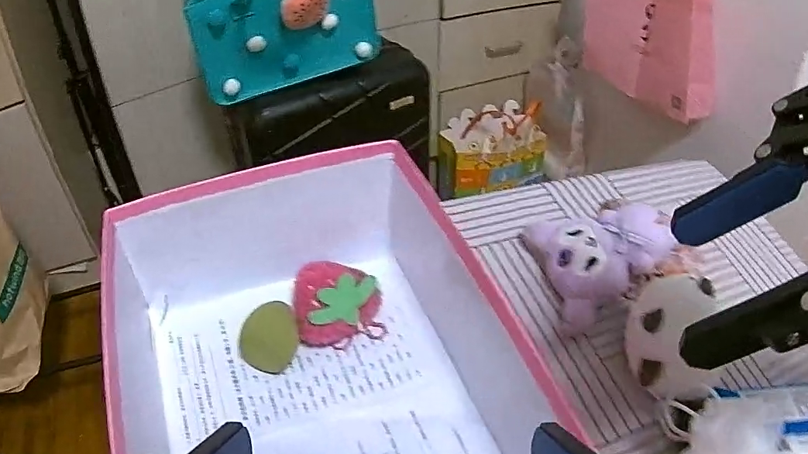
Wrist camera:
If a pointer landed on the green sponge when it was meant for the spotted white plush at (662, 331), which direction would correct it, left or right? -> right
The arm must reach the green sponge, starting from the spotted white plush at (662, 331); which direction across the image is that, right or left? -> left
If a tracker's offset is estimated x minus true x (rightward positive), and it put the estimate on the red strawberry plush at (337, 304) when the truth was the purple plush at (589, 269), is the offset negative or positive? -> negative
